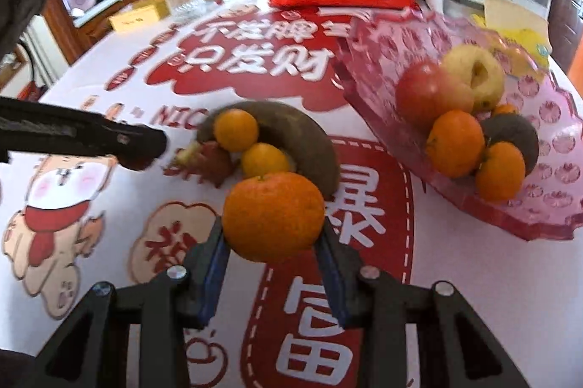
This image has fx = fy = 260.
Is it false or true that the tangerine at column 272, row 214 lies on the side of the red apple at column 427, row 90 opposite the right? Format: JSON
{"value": "true"}
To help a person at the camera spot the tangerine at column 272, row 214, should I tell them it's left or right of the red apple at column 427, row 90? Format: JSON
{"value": "left"}
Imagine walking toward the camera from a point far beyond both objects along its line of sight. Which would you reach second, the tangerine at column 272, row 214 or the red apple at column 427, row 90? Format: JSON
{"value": "the tangerine"}
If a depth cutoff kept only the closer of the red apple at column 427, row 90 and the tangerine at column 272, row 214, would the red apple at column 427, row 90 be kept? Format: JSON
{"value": "no"}
